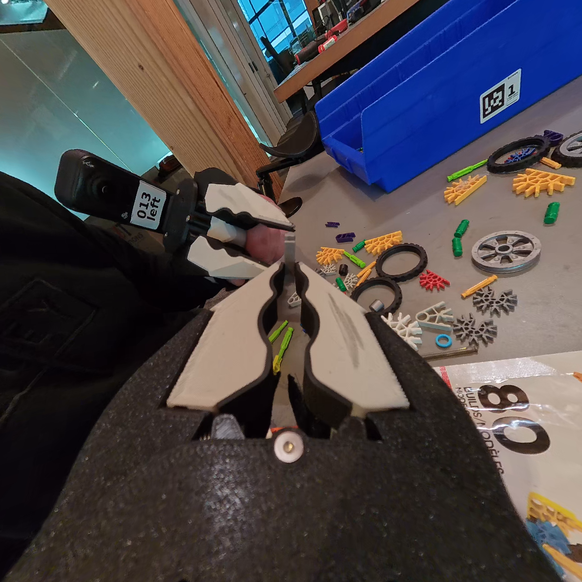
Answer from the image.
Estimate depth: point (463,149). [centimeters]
28.5 cm

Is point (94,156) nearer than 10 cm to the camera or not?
No

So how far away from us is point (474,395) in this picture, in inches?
5.1 in

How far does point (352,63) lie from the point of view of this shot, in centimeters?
58.5 cm

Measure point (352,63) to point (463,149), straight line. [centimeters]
48.8 cm

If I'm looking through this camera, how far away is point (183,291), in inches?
15.5 in

